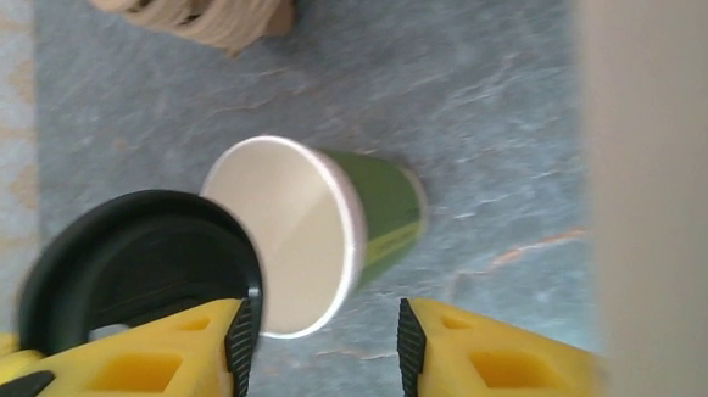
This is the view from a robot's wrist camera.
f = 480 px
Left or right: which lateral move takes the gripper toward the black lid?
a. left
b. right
a. left
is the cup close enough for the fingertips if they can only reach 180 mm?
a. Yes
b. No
a. Yes
